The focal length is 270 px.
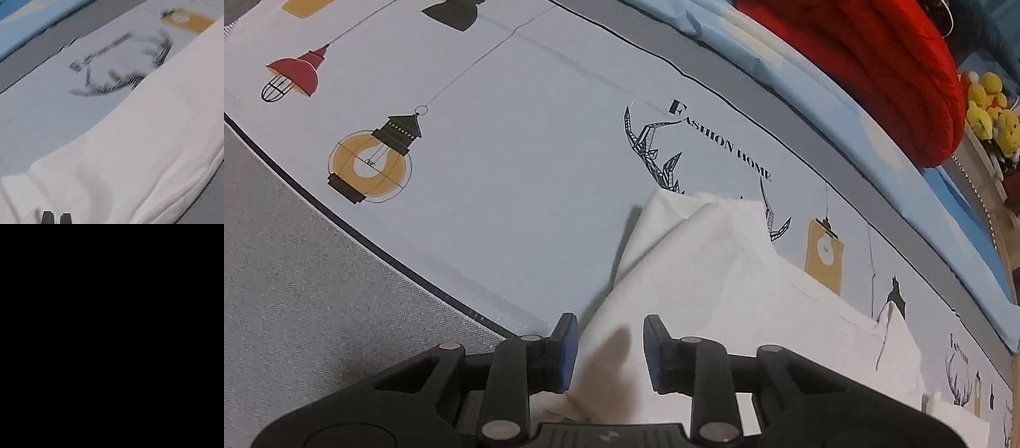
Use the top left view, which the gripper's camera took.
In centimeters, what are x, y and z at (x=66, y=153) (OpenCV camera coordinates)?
(-4.6, 4.2, 26.6)

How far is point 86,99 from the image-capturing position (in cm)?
32.4

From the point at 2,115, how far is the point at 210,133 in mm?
263

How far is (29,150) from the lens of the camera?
287 mm

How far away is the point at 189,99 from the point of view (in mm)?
285

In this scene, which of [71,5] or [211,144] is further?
[71,5]

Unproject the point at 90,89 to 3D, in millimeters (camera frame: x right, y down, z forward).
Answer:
(-26, -28, 336)

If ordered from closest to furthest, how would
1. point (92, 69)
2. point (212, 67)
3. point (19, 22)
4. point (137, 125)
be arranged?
point (137, 125) < point (212, 67) < point (92, 69) < point (19, 22)

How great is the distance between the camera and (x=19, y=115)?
0.337 meters

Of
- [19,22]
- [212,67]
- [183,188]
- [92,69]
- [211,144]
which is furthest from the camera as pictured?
[19,22]

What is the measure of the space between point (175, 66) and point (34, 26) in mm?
317

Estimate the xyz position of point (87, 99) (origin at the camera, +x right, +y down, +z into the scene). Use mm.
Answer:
(-29, -15, 323)

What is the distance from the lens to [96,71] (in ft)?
1.178

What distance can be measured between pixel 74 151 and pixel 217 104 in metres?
0.156

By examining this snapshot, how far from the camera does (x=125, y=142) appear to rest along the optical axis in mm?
263

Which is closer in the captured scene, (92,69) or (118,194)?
(118,194)

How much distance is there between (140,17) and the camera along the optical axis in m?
0.442

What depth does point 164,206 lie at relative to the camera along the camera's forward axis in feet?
0.659

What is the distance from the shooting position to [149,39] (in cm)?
38.6

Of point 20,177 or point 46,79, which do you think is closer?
point 20,177

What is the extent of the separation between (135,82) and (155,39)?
0.317ft

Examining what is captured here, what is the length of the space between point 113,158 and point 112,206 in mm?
59

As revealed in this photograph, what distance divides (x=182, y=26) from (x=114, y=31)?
108 millimetres
